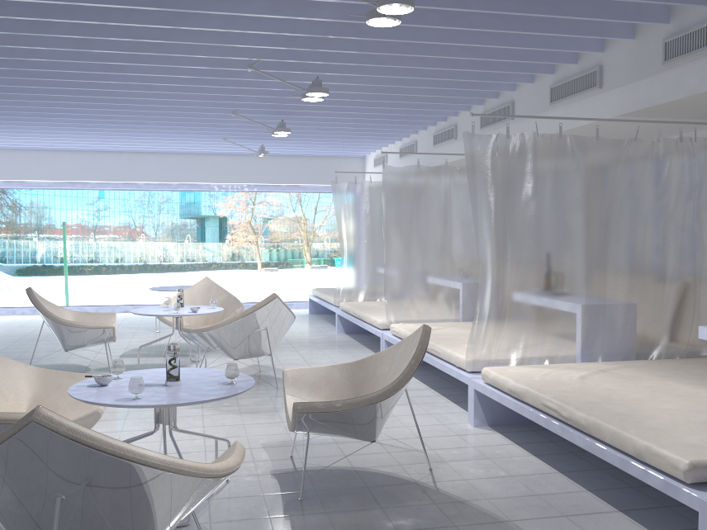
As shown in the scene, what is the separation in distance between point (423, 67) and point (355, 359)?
296 cm

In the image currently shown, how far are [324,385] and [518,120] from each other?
3359 millimetres

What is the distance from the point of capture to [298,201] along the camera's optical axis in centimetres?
1342

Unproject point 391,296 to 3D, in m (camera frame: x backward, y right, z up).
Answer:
(-6.83, 0.36, -0.30)

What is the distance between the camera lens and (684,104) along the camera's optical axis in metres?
4.41

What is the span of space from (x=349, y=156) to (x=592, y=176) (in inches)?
286

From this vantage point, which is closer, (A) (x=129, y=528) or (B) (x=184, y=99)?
(A) (x=129, y=528)

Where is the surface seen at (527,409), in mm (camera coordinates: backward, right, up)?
(-3879, 921, -764)

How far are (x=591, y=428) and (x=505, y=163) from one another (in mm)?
1965

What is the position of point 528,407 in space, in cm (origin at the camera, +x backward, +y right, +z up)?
(-389, 93, -76)

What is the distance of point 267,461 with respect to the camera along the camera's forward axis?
3.92 meters

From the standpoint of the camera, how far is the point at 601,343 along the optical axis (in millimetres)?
4888

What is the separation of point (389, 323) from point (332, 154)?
17.9ft

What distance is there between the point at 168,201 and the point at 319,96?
8.07 m

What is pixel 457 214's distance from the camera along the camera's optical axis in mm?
6914

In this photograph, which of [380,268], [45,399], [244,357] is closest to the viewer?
[45,399]

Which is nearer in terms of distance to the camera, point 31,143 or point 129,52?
point 129,52

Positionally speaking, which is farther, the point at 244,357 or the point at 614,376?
the point at 244,357

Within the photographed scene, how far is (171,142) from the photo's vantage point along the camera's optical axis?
10.1m

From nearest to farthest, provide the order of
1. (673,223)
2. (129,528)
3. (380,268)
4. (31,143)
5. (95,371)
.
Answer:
(129,528)
(673,223)
(95,371)
(380,268)
(31,143)

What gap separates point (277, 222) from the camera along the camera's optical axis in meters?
13.4

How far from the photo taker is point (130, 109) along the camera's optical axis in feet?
24.1

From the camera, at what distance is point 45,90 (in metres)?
6.50
